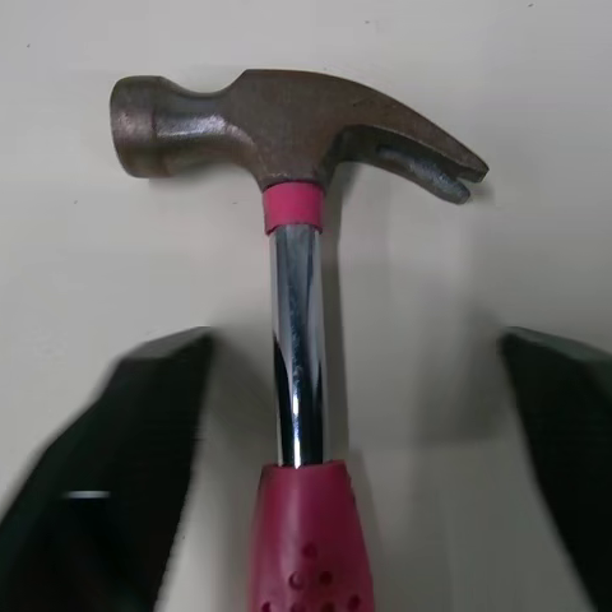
**Question:** How far away does the hammer at [284, 124] sit from the point where this was shot, in centimetres?
**Answer:** 9.5 cm

**Question:** how long is the thin metal shaft at [293, 242]
Answer in centimetres.
**Answer:** 4.4 cm

**Question:** From where this photo was taken, how far away is the thin metal shaft at [293, 242], in centimetres?
**Answer:** 9.4 cm

